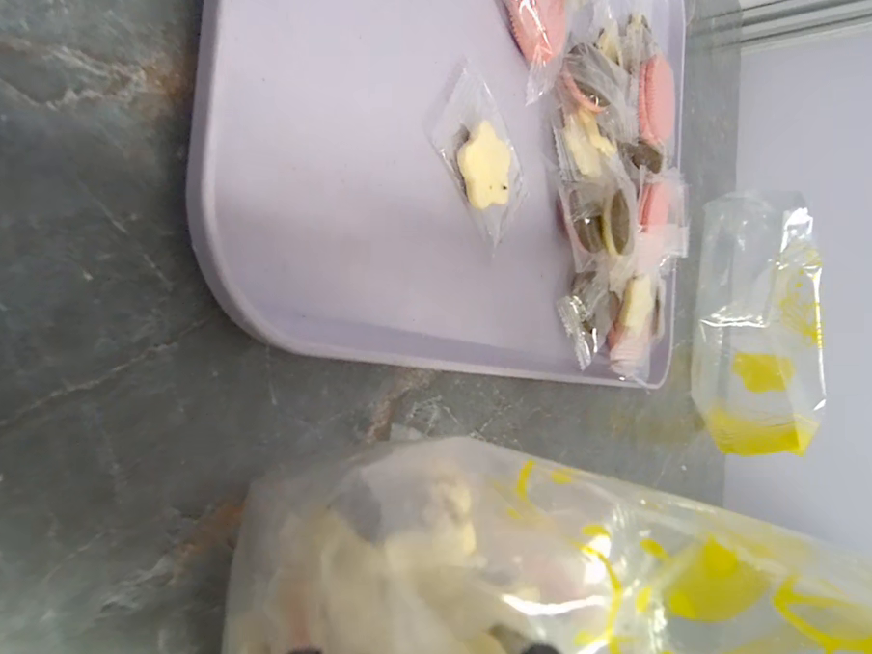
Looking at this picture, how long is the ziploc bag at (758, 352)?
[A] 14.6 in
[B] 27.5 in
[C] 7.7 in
[C] 7.7 in

